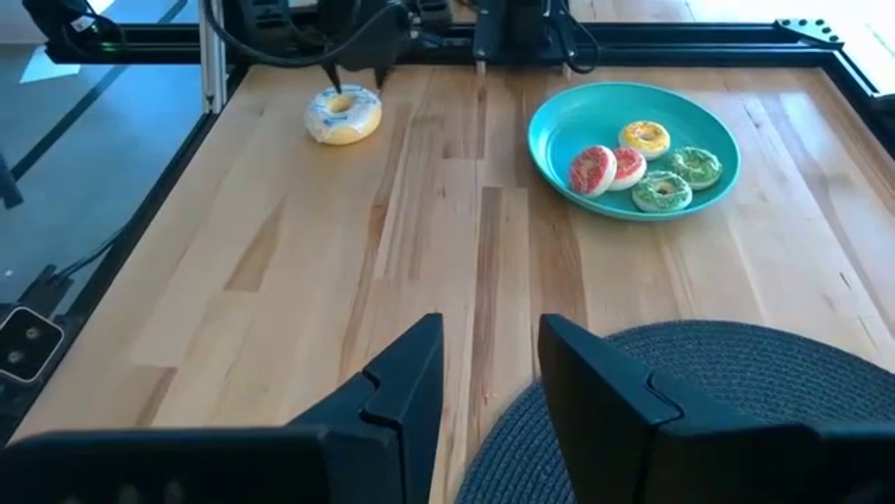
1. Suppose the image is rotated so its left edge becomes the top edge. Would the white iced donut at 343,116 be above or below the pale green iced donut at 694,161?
above
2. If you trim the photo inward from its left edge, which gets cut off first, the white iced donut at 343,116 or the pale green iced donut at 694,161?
the white iced donut
